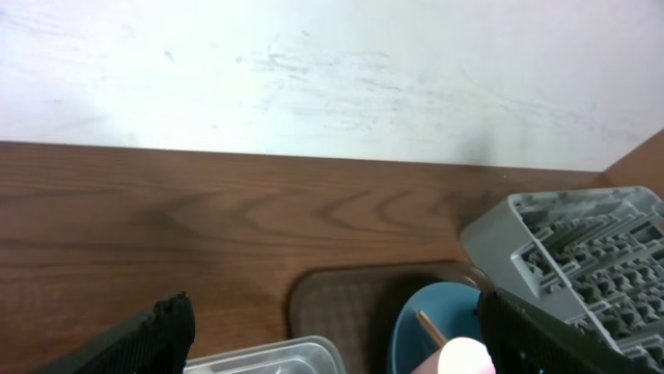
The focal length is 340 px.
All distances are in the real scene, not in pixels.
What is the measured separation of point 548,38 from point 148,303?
1.932 feet

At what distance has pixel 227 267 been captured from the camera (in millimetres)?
358

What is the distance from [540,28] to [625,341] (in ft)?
1.531

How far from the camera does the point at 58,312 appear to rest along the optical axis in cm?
27.8

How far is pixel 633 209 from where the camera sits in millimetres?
709

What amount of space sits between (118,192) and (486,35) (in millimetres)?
481

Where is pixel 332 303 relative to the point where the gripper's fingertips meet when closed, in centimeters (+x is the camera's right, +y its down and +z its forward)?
(-0.1, 9.6, 27.9)

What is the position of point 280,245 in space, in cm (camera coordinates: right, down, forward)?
(-6.4, 6.9, 39.9)

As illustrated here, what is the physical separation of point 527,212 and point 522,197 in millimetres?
56

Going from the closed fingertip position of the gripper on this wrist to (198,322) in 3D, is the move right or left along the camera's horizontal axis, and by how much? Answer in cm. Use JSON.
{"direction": "left", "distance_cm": 12.6}

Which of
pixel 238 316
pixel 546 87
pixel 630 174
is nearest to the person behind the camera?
pixel 238 316

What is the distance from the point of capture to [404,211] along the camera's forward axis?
519 millimetres

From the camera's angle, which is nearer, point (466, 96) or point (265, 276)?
point (265, 276)

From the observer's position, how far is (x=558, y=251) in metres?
0.577

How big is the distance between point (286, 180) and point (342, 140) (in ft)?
0.354

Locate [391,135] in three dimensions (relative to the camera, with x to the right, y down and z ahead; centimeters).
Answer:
(9.0, -8.2, 53.2)

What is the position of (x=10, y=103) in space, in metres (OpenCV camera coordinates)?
(-0.318, -0.083, 0.328)

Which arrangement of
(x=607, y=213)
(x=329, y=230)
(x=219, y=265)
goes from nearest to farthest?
(x=219, y=265) < (x=329, y=230) < (x=607, y=213)

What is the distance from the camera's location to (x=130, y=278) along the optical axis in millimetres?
314

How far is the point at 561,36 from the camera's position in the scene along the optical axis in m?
0.473

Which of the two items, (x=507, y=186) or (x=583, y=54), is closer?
(x=583, y=54)

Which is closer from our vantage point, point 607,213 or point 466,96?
point 466,96

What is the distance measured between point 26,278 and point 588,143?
98.3cm

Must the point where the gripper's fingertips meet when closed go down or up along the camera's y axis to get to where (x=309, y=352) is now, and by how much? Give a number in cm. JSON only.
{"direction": "down", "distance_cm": 8.6}

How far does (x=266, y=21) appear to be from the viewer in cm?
33.7

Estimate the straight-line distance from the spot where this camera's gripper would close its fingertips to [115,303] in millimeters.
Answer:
288

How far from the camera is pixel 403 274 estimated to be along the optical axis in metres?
0.437
